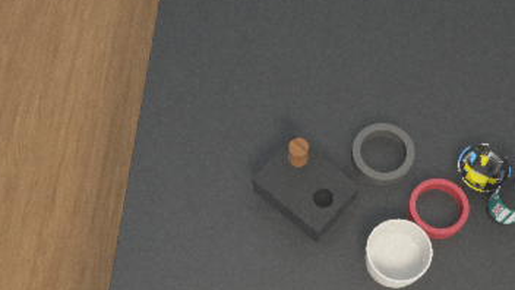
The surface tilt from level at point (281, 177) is 0 deg.
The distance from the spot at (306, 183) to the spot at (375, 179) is 11.8 cm.
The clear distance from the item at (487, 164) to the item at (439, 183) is 1.2 cm.
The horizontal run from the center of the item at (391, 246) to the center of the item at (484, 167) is 20.6 cm.
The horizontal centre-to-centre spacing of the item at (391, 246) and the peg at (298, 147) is 21.3 cm.
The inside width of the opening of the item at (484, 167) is 7.9 cm.
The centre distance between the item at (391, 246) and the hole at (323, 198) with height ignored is 14.0 cm.
